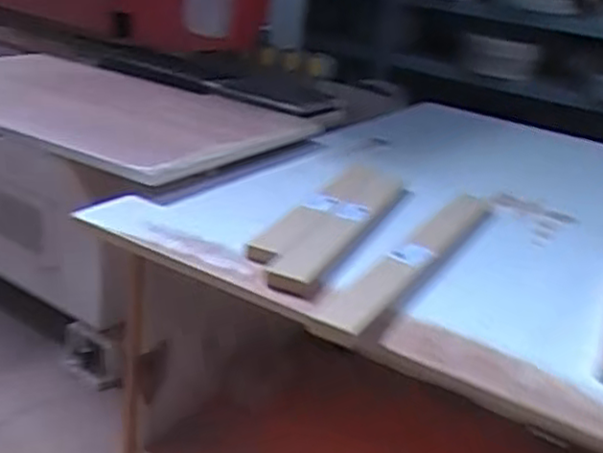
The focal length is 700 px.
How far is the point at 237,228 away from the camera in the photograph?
1.002 meters

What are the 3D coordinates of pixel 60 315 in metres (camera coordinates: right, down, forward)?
(-0.690, 0.254, 2.021)

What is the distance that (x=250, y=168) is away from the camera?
112.5cm

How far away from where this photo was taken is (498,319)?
78.2 cm

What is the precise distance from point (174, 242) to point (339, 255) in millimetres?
201

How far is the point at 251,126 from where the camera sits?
1.252 meters

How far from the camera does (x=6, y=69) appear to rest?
58.15 inches

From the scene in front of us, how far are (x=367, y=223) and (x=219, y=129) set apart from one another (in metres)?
0.382

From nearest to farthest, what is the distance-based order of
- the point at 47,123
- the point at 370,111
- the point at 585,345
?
the point at 585,345
the point at 47,123
the point at 370,111

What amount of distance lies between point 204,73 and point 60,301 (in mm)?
889

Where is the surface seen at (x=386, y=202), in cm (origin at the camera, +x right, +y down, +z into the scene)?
(12.9, -3.5, 104.8)

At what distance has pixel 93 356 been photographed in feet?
6.158

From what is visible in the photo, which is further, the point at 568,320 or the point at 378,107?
the point at 378,107

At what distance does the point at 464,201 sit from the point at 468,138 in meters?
0.568

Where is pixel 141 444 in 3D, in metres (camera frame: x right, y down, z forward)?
(-0.250, 0.340, 1.096)

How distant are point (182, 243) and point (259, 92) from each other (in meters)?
0.626

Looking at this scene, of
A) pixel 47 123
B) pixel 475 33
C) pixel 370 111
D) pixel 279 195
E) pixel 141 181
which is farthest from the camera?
pixel 475 33

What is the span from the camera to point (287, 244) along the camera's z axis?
855 millimetres

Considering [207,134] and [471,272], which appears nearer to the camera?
[471,272]

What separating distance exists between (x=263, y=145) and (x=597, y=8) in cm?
198.2

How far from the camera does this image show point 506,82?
2677mm

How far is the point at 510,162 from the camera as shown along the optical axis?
5.478 ft

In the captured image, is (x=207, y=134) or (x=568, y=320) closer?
(x=568, y=320)
